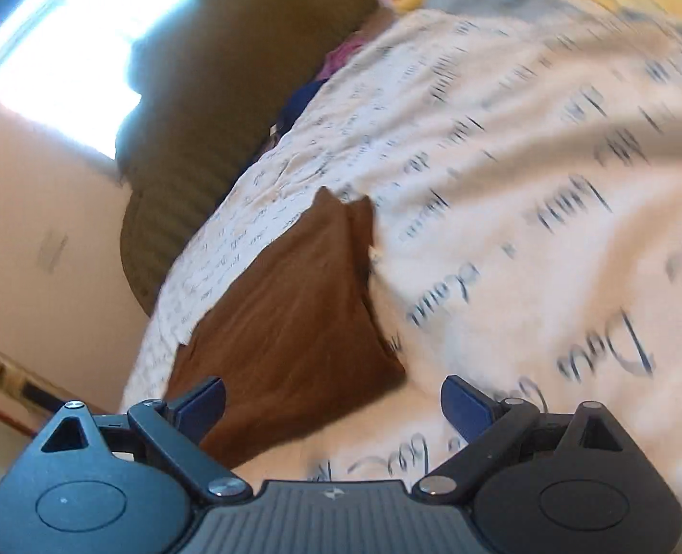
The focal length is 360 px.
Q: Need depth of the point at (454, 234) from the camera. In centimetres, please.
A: ~18.5 centimetres
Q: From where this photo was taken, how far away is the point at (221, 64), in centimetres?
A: ~128.1 centimetres
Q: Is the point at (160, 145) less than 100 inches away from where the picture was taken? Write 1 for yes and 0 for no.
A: 1
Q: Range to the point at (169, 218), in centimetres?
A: ~123.9 centimetres
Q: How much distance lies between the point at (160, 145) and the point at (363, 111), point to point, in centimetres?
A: ~109.2 centimetres
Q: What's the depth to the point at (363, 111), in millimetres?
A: ~437 millimetres
